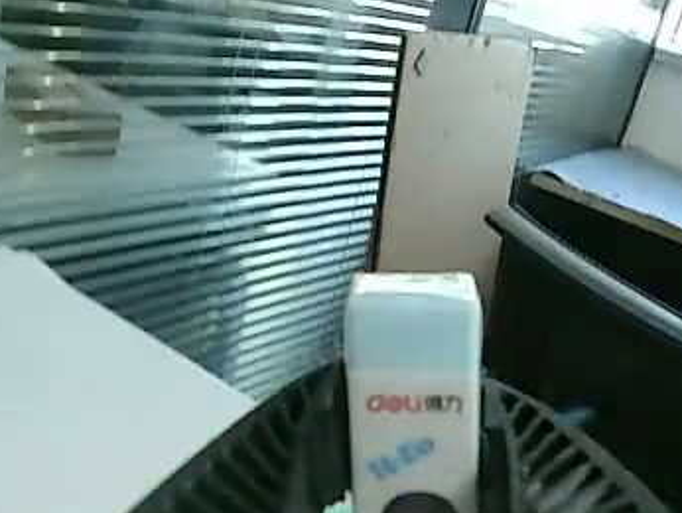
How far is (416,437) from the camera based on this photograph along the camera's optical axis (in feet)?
0.399

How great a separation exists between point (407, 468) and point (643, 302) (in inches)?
18.34

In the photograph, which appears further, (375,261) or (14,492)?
(375,261)

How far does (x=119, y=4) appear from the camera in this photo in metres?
0.879

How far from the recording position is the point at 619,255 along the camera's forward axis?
59.26 inches

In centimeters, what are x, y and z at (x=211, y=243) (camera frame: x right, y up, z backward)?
(-15.3, 1.5, -108.9)

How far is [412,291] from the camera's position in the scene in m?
0.117

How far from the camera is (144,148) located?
96.8cm

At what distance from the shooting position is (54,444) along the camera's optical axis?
0.618m

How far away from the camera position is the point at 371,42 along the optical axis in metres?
1.147

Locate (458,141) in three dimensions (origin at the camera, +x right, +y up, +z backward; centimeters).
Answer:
(17.0, 16.8, -127.9)

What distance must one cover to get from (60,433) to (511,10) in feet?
3.112

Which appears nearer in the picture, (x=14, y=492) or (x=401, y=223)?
(x=14, y=492)

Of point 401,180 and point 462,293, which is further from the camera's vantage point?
point 401,180

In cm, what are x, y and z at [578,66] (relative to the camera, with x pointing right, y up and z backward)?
(42.0, 33.8, -153.9)

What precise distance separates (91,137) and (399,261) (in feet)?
1.547

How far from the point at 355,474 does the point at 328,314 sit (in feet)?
3.871

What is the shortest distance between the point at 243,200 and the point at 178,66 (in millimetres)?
200

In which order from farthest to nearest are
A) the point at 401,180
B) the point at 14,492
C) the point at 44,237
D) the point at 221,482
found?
the point at 401,180 > the point at 44,237 > the point at 14,492 > the point at 221,482

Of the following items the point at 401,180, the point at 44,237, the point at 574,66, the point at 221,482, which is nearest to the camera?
the point at 221,482

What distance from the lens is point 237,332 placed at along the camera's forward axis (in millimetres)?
1178

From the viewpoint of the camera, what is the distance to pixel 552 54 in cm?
145.4
